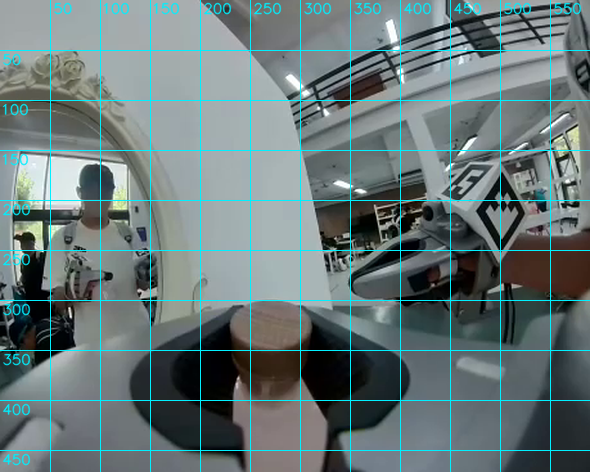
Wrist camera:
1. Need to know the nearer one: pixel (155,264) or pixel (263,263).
Pixel (155,264)
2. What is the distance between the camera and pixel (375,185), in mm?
About 5377 millimetres
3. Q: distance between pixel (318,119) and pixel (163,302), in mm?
About 3004 millimetres
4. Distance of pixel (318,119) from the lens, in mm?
About 2586 millimetres
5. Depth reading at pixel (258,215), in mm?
About 592 millimetres
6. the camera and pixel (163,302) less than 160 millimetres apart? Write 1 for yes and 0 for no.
0
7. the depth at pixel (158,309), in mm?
About 293 millimetres
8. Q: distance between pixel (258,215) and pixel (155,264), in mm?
About 345 millimetres
